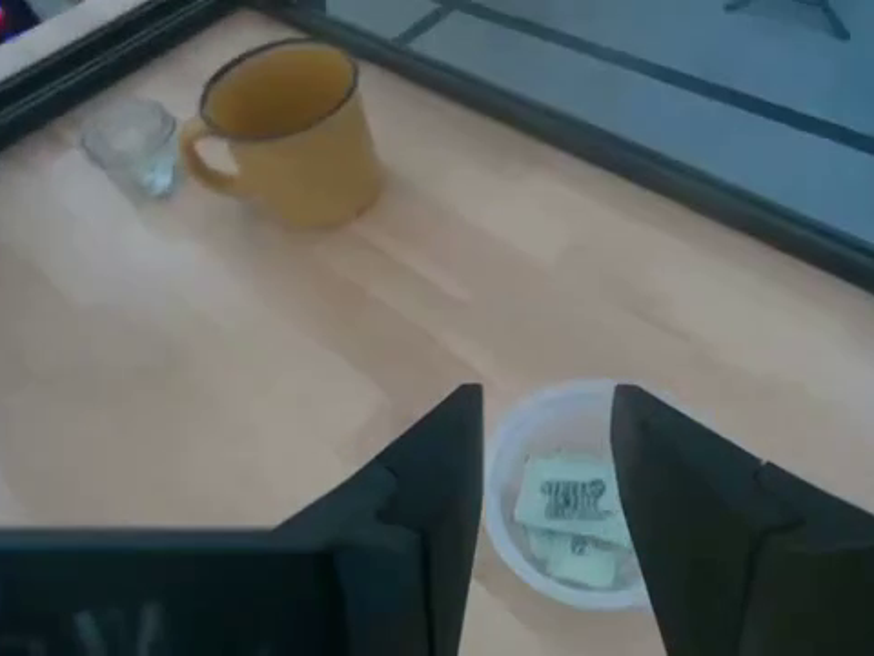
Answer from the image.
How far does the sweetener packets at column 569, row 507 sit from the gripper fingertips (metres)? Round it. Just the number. 0.21
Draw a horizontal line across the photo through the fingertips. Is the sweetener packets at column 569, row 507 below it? yes
